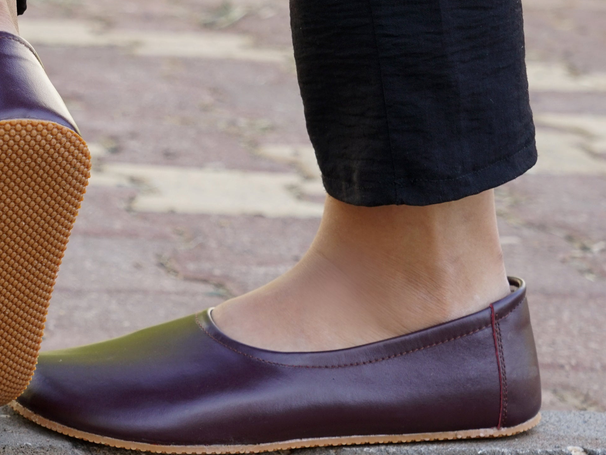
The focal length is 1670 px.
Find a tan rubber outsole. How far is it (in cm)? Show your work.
Location: (276, 446)
Endpoints: (11, 405), (536, 424)
Apparent size = √((536 − 11)² + (424 − 405)²) = 525 px
Physical size ≈ 24.9 cm
Depth = focal length × physical size ÷ apparent size = 1670 × 24.9 ÷ 525 = 79.2 cm
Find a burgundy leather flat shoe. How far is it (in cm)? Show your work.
Location: (291, 386)
Endpoints: (12, 404), (537, 374)
Apparent size = √((537 − 12)² + (404 − 374)²) = 526 px
Physical size ≈ 25.1 cm
Depth = focal length × physical size ÷ apparent size = 1670 × 25.1 ÷ 526 = 79.7 cm
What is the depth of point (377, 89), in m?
0.761
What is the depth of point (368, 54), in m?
0.760
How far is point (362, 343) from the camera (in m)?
0.805
